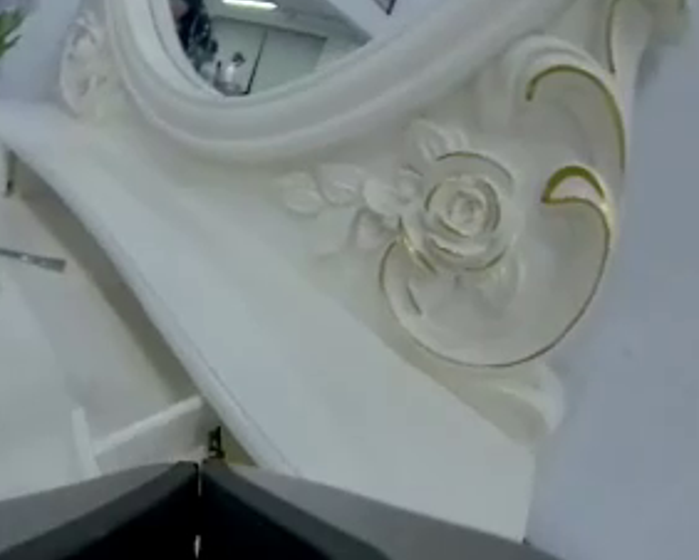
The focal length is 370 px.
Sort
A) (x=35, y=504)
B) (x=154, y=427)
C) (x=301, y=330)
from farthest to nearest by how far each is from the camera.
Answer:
(x=301, y=330) > (x=154, y=427) > (x=35, y=504)

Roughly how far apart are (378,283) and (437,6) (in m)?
0.172

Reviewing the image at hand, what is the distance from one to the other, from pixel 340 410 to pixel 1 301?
0.273 metres

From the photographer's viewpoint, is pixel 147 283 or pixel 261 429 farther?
pixel 147 283

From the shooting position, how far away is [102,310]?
269mm

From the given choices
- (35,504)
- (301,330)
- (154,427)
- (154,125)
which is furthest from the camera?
(154,125)

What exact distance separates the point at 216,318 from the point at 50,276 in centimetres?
20.6

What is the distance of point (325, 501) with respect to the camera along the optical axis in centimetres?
8.3

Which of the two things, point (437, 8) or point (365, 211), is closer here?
point (437, 8)

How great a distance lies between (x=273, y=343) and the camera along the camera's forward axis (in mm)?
207

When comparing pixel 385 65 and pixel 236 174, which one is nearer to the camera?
pixel 385 65

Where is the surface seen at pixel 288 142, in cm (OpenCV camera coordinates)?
(-3.9, -9.8, 25.8)

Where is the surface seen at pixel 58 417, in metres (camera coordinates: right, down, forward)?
(-0.170, 0.088, 0.172)

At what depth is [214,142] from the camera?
28.7 cm

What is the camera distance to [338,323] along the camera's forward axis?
0.851 ft

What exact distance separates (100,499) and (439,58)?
24.8 cm

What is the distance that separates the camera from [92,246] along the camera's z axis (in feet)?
1.097

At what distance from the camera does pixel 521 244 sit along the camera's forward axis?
8.34 inches

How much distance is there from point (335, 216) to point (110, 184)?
203mm

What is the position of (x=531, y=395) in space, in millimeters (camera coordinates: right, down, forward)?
(110, 66, 224)

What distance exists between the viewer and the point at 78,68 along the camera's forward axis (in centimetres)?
36.7

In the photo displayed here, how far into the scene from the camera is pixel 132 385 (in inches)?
8.91

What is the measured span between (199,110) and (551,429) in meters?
0.344
